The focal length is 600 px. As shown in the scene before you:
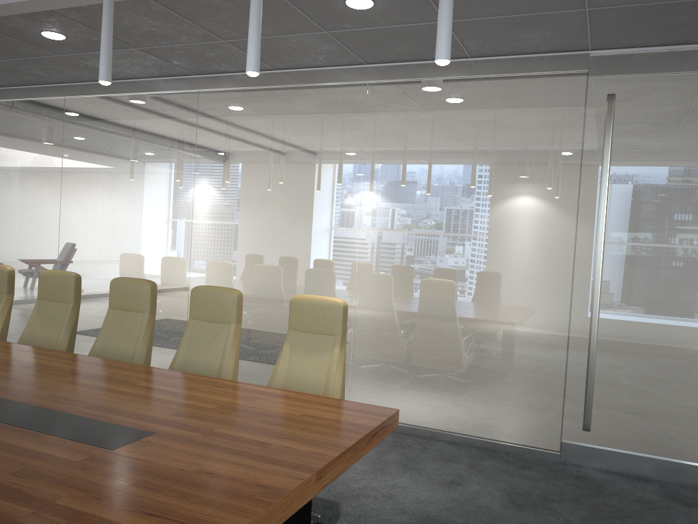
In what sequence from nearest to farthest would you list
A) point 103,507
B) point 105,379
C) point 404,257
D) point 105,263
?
point 103,507, point 105,379, point 404,257, point 105,263

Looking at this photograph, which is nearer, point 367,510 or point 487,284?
point 367,510

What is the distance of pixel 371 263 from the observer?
5867 mm

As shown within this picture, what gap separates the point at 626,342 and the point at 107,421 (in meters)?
4.08

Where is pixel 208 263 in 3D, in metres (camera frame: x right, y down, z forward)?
(-1.53, 0.02, 6.61)

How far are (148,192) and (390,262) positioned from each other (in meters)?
3.04

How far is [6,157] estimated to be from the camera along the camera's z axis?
7.83 m

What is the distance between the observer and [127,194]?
23.1 ft

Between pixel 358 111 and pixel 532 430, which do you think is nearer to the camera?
pixel 532 430

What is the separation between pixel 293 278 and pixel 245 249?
2.15ft

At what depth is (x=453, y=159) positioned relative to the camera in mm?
5543

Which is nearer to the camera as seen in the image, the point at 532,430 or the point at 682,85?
the point at 682,85

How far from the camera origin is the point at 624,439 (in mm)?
5038

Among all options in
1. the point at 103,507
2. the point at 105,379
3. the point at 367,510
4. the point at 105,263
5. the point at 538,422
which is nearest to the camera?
the point at 103,507

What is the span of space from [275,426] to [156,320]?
441 centimetres

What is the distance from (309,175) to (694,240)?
11.4 ft

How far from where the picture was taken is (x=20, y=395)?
3.17m

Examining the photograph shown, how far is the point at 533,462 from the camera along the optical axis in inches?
204

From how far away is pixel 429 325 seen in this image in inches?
222

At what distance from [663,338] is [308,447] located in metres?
3.56

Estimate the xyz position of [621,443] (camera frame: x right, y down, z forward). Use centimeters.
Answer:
(228, 152, 505)

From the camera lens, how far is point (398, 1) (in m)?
4.26

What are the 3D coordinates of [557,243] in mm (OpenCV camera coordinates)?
(1791, -161, 5198)
